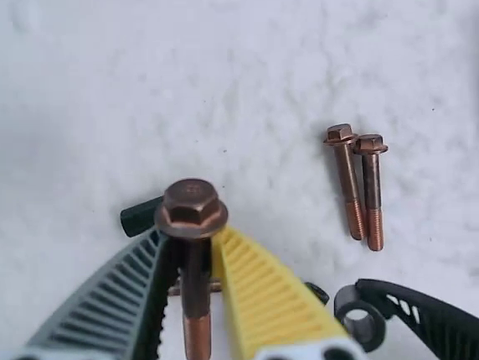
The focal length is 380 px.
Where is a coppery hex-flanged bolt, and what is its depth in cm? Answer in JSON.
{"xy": [341, 136], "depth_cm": 22.2}
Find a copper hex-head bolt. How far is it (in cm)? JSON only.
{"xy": [370, 146], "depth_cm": 22.0}
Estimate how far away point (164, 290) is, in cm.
10.5
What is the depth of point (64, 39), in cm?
23.1
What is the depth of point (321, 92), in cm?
22.9
